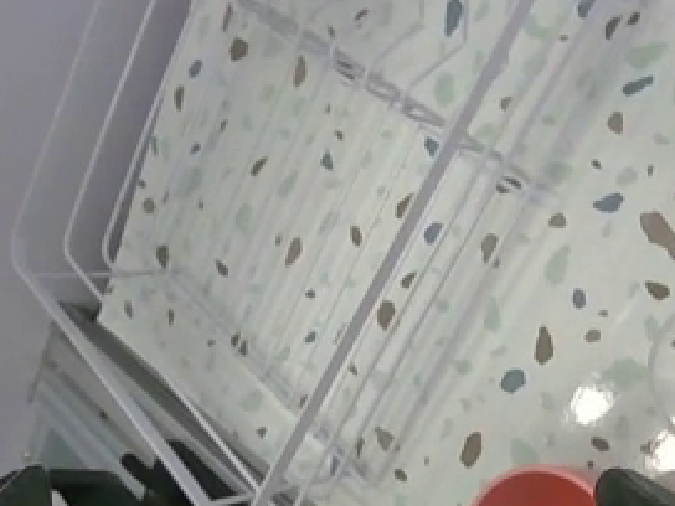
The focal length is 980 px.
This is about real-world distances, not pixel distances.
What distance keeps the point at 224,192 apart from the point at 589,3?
292 millimetres

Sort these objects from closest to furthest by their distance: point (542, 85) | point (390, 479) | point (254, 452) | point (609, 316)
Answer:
1. point (609, 316)
2. point (542, 85)
3. point (390, 479)
4. point (254, 452)

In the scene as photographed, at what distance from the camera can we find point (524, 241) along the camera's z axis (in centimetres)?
52.1

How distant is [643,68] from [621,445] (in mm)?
183

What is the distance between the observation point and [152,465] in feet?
2.356

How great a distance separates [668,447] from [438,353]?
146 millimetres

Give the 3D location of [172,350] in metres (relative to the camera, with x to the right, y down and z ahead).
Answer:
(-0.123, 0.074, 0.725)

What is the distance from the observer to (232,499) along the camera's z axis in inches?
24.06

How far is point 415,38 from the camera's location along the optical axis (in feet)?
1.947

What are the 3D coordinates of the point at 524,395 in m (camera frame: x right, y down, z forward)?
(0.098, 0.075, 0.508)

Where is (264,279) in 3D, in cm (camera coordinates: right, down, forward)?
(-4.9, 1.9, 66.3)

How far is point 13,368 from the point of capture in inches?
32.37

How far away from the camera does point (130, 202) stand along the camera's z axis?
0.784 meters

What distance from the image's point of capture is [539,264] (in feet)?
1.683

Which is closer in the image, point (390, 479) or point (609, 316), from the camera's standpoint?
point (609, 316)

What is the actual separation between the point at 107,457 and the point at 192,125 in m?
0.267

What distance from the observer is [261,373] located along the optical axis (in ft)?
2.144

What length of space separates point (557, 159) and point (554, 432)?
14.1 centimetres

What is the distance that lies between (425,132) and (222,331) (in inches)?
8.30

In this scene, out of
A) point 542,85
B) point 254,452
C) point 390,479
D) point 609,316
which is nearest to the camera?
point 609,316

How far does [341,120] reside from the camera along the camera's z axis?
2.067 feet

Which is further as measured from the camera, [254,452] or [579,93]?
[254,452]
